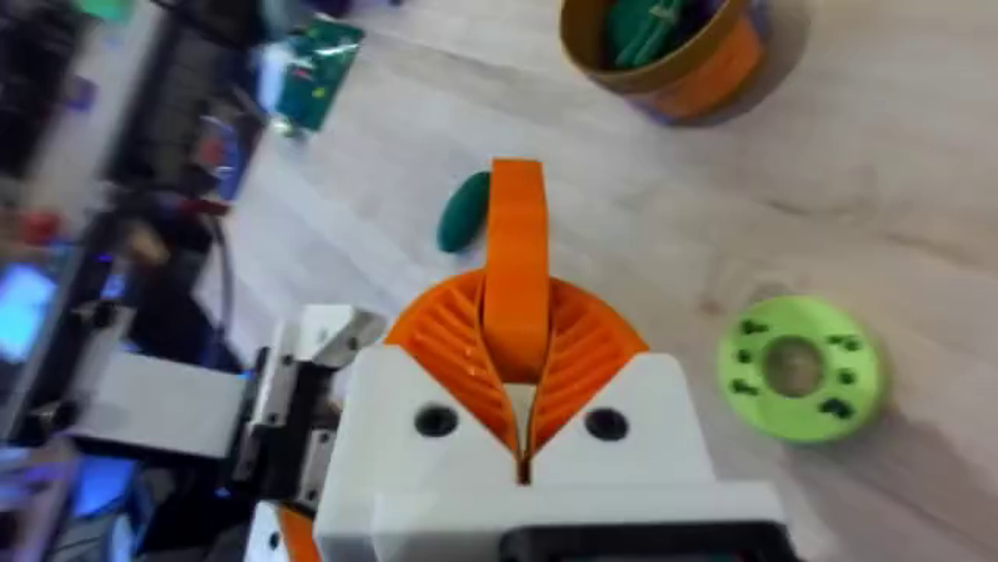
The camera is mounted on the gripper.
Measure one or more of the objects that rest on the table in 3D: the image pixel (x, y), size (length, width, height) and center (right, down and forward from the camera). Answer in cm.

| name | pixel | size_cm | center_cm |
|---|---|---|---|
| lime green plastic disc | [797, 369] | [8.7, 8.5, 2.4] | [18.3, 5.5, 34.9] |

